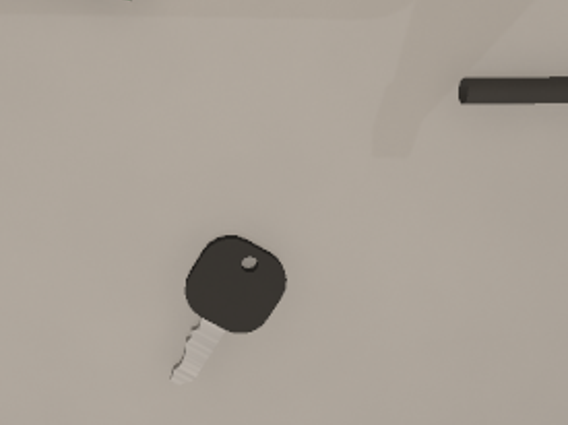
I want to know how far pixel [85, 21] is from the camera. It's roughly 159 millimeters from the lens.
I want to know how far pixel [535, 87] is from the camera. It's roughly 172 millimeters from the lens.
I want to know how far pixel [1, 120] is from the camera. It's roughly 162 millimeters from the lens.
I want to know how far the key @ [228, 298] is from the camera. It's roughly 178 millimeters from the lens.
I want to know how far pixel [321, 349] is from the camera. It's roughly 188 millimeters from the lens.
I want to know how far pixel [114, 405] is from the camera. It's roughly 185 millimeters from the lens.
